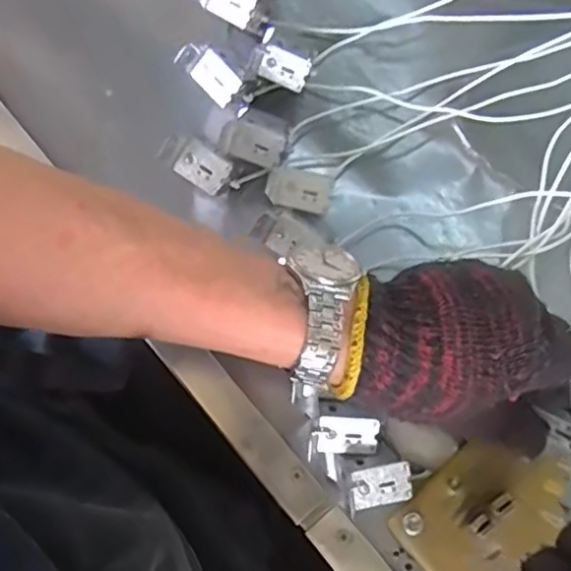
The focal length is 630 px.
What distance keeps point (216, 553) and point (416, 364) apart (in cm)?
22.5

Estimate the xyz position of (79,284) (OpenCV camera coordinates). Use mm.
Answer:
(-85, -1, 258)

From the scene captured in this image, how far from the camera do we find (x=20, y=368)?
0.441 m

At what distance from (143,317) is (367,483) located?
0.149 m

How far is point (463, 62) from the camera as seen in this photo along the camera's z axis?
1.509 ft

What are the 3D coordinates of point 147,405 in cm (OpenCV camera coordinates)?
(-9.5, 8.2, 43.2)

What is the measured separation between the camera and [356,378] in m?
0.299

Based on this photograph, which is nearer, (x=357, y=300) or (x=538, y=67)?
(x=357, y=300)

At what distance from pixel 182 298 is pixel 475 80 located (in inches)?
11.22

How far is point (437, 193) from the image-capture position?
0.421 metres

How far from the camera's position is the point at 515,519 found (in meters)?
0.355

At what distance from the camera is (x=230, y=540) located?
0.436 m

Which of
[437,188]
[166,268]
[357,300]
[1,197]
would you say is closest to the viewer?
[1,197]

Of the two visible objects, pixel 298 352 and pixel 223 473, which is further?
pixel 223 473

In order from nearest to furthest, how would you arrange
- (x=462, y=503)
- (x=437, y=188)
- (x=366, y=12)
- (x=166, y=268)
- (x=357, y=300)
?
(x=166, y=268) → (x=357, y=300) → (x=462, y=503) → (x=437, y=188) → (x=366, y=12)

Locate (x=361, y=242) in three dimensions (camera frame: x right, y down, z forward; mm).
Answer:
(51, -29, 416)

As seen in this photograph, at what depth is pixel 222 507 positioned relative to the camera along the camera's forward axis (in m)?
0.440

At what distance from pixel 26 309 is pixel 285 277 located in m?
0.115

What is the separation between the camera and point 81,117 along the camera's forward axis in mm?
455

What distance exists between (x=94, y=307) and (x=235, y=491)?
229 mm

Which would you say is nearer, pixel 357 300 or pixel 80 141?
pixel 357 300

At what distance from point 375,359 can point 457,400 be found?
0.153 feet

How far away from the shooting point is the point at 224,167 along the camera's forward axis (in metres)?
0.374
